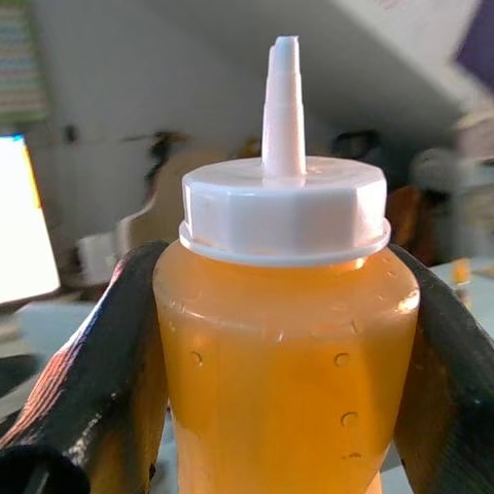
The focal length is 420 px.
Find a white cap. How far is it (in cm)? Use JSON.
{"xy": [285, 208], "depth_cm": 5.7}
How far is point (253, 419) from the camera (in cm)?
6.5
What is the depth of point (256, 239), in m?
0.06
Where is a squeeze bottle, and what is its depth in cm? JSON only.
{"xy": [303, 412], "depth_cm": 6.2}
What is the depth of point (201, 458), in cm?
7.0
